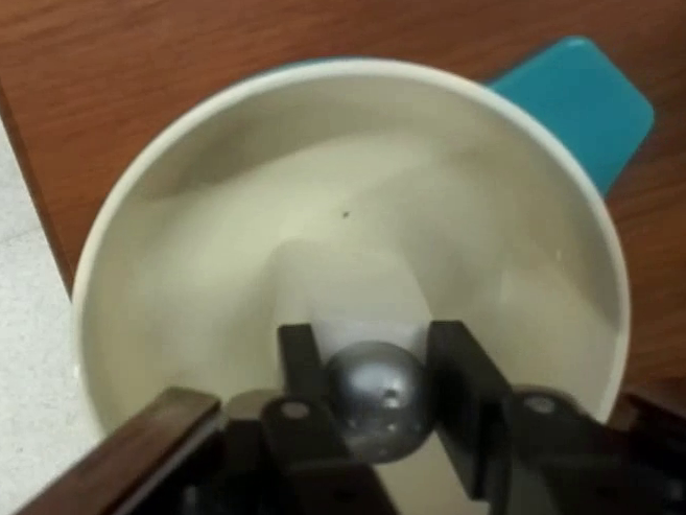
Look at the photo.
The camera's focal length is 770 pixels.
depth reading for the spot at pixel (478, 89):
6.4 inches
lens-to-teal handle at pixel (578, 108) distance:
6.8 inches
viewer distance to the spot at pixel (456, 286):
8.2 inches
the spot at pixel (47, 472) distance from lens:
41.3 inches
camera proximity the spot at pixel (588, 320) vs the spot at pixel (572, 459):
the spot at pixel (572, 459)
